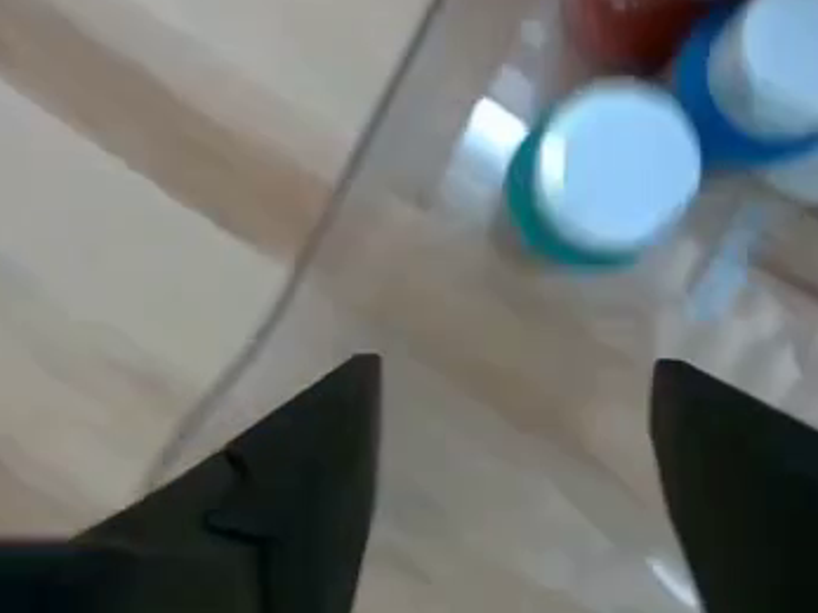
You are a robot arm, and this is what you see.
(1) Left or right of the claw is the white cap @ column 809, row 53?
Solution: right
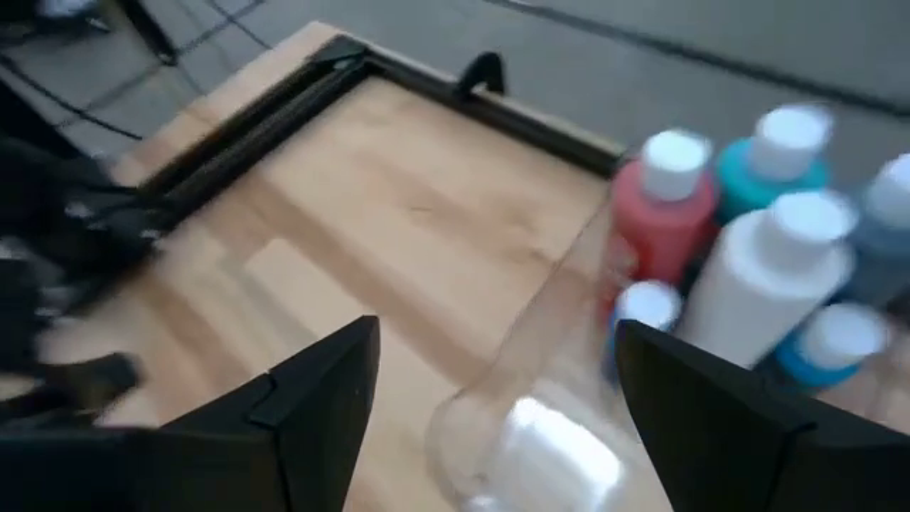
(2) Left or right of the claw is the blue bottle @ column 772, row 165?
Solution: right
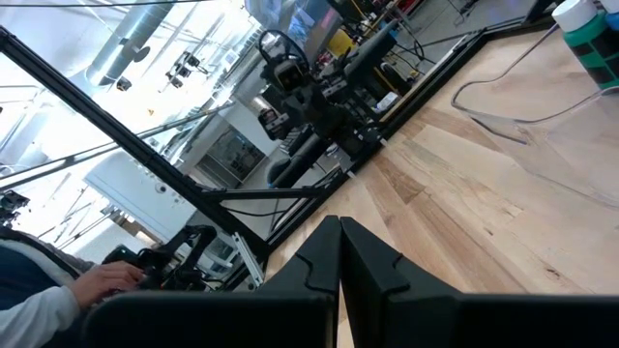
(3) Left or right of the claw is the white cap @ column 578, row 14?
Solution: right
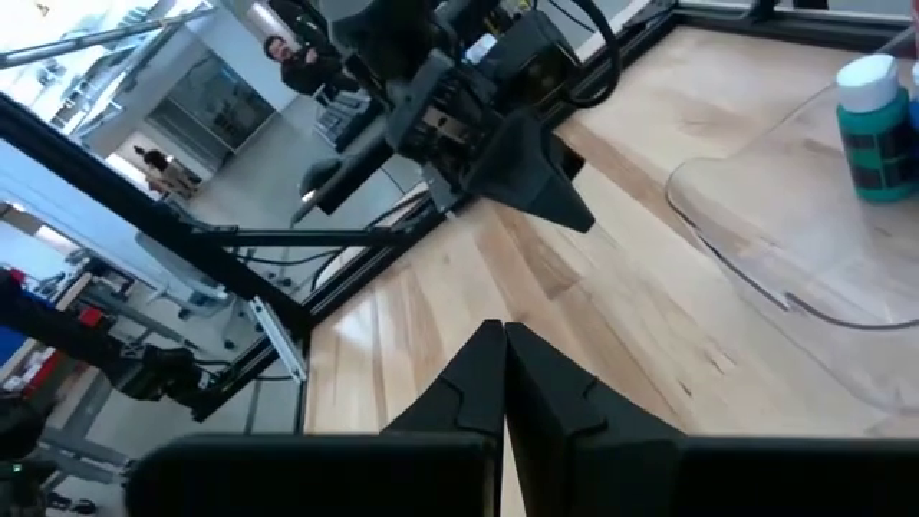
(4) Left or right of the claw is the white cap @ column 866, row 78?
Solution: right
